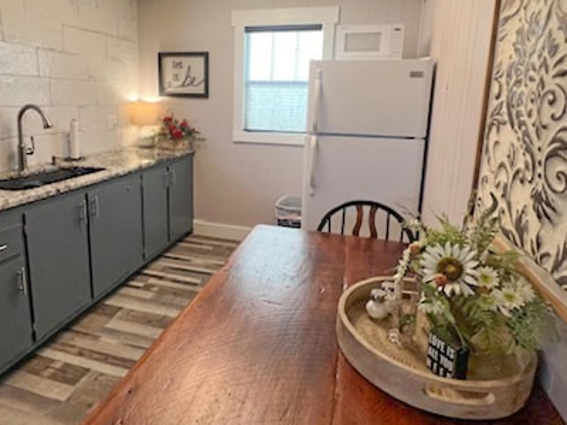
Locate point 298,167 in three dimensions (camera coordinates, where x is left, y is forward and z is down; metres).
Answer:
(-0.12, 3.55, -0.43)

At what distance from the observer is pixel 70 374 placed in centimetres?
197

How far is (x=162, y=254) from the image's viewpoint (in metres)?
3.39

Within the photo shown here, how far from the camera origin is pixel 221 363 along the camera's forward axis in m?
0.95

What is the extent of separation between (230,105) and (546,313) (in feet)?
10.1

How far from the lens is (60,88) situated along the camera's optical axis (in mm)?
2579

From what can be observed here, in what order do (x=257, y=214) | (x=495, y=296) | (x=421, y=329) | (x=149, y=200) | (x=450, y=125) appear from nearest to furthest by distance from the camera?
(x=495, y=296), (x=421, y=329), (x=450, y=125), (x=149, y=200), (x=257, y=214)

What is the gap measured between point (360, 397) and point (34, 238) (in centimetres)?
174

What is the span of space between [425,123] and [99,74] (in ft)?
8.43

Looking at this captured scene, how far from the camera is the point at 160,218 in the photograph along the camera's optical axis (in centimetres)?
318

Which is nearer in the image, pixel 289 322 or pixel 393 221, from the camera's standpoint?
pixel 289 322

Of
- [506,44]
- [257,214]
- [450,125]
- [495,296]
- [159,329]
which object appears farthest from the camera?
[257,214]

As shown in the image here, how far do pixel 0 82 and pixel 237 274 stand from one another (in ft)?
6.50

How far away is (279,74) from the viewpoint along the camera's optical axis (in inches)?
134

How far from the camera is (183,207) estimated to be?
3.61 metres

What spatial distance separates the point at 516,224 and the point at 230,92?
2.89m

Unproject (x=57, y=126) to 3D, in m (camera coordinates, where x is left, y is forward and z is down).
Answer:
(1.68, 2.62, -0.64)

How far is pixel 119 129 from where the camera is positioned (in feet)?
11.0

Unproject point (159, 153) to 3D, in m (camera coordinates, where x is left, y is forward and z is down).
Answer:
(1.12, 3.29, -0.53)

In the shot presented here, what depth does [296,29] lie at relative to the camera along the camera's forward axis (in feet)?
10.7

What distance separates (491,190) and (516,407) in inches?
25.8

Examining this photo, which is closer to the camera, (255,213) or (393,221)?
(393,221)

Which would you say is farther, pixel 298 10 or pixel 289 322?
pixel 298 10
